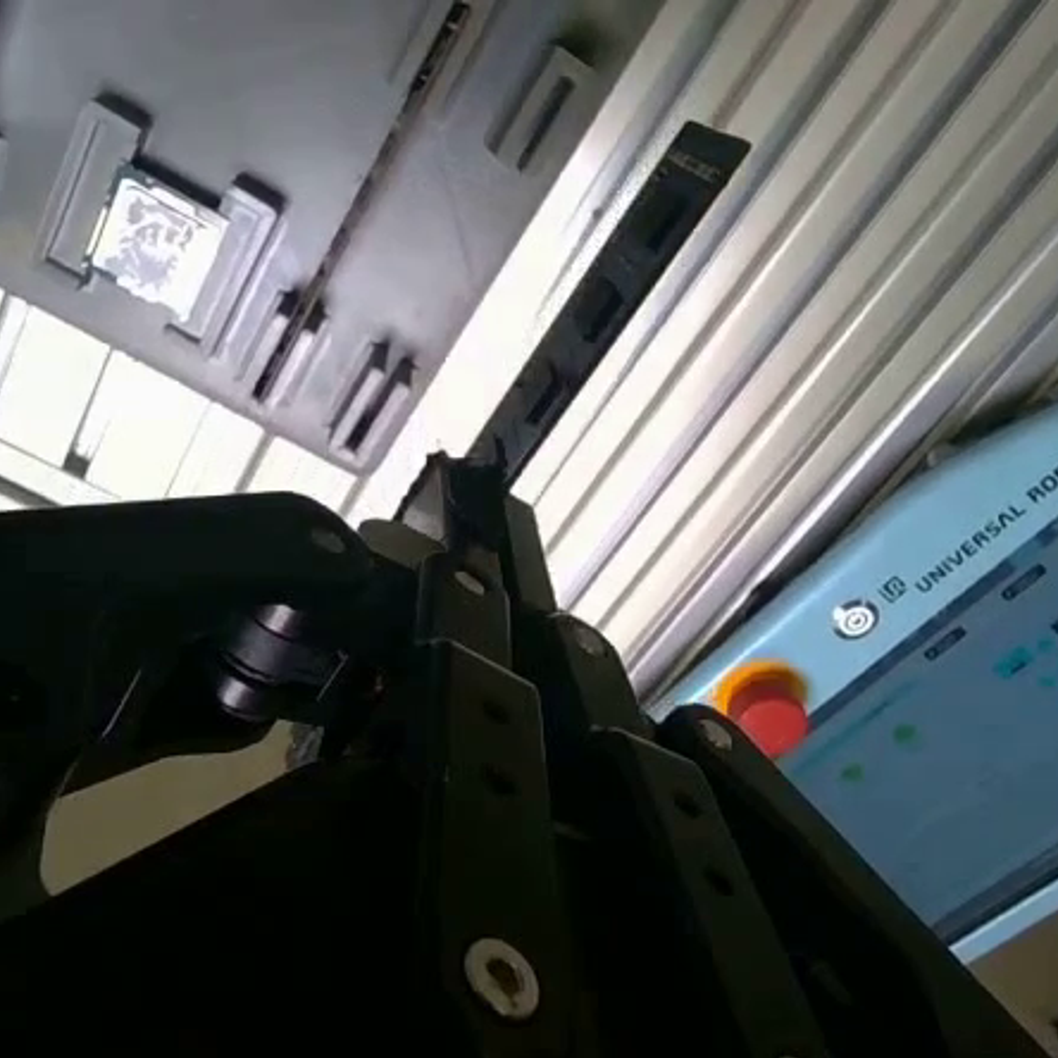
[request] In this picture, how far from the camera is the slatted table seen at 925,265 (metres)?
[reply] 0.324 m or so.
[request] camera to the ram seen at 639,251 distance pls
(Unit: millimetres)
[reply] About 147 mm from the camera.
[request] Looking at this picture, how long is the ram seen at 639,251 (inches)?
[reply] 2.4 in end to end.
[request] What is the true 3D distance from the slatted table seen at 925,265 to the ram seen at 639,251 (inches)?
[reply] It comes to 9.1 in.
